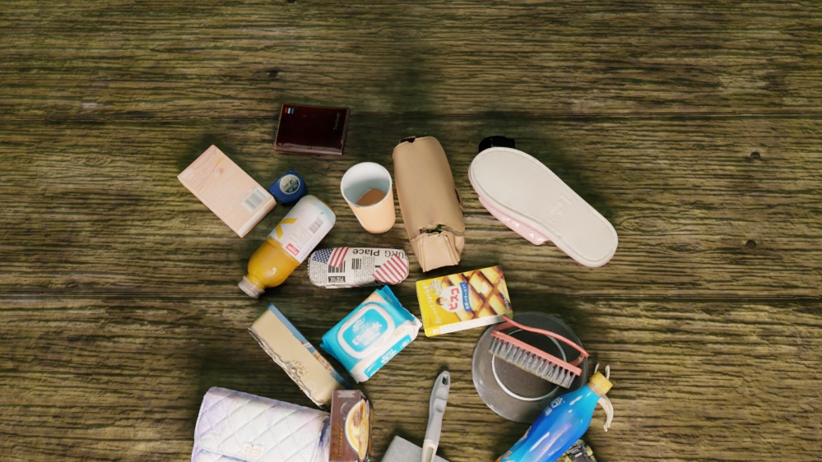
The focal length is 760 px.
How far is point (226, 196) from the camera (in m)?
1.264
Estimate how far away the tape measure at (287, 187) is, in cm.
127.3
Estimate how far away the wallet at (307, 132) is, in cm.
131.4
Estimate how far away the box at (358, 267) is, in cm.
121.7
